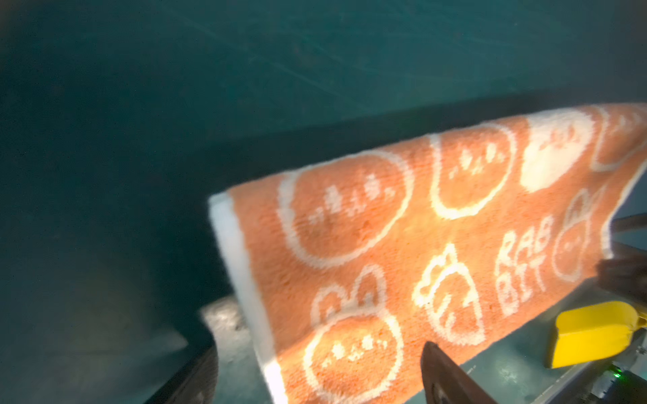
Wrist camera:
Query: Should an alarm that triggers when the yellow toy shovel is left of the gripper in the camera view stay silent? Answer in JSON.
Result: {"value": "yes"}
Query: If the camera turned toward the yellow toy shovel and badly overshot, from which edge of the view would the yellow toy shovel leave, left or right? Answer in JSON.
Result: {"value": "left"}
